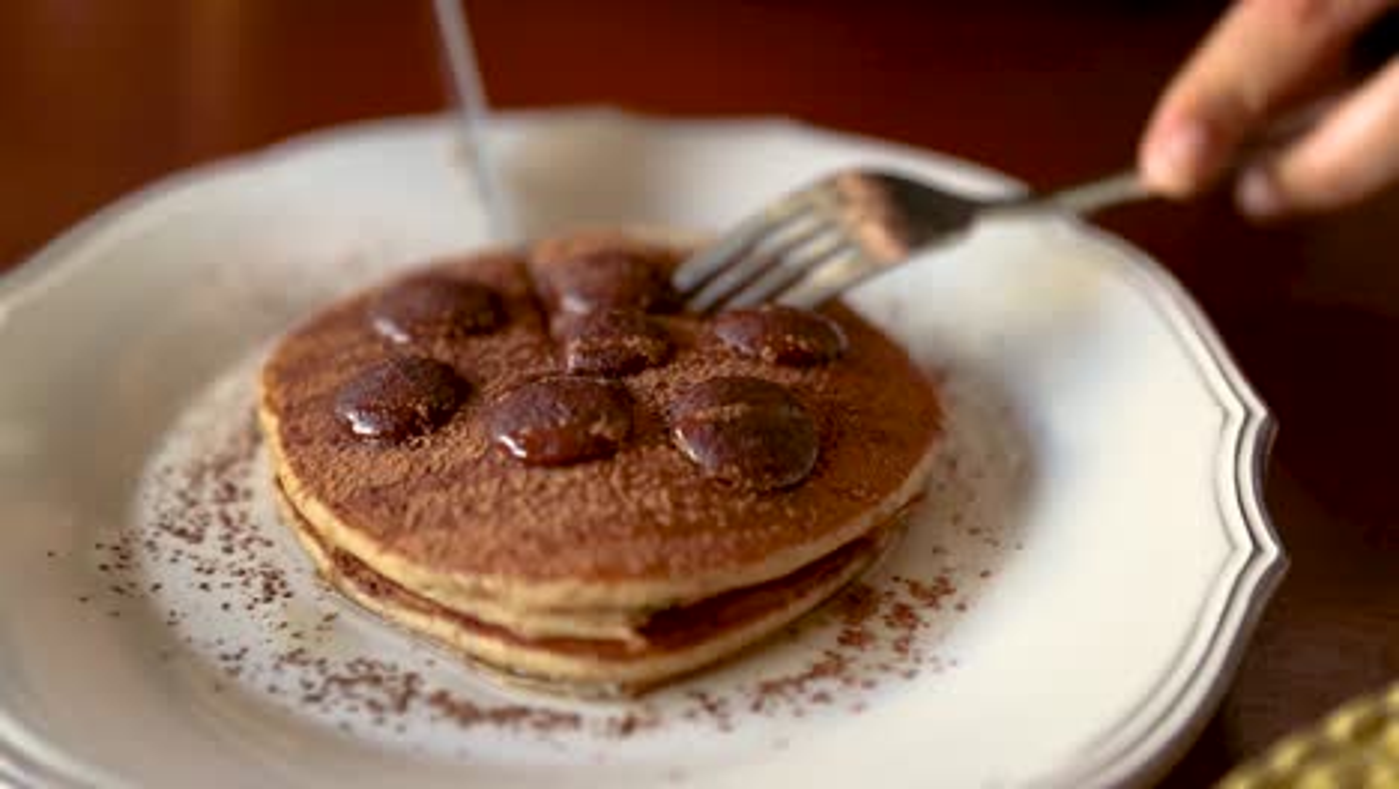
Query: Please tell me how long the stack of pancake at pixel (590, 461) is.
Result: 0.119 m
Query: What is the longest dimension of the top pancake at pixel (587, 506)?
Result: 0.117 m
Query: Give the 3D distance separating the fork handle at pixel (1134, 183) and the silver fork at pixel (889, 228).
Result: 0.051 m
